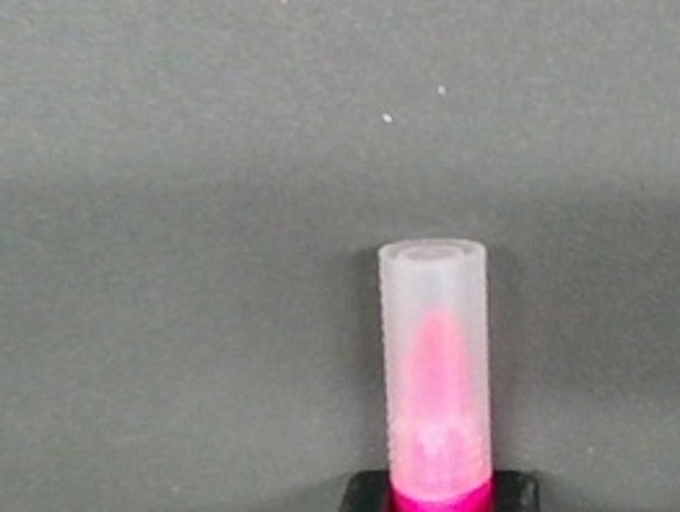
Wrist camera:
Prompt: Which one is more distant from the lens: the point at (133, 461) or the pink marker at (437, 357)?
Response: The point at (133, 461).

Prompt: i need the depth for the point at (328, 250)
Report lengths in centimeters.
Response: Around 15.3 centimetres.

Prompt: What depth does the camera see the point at (125, 510) at? Report lengths in centimeters.
Response: Around 16.6 centimetres.

Prompt: Can you tell how far the point at (574, 419) is from the camera? Report lengths in centimeters.
Response: Around 15.4 centimetres.

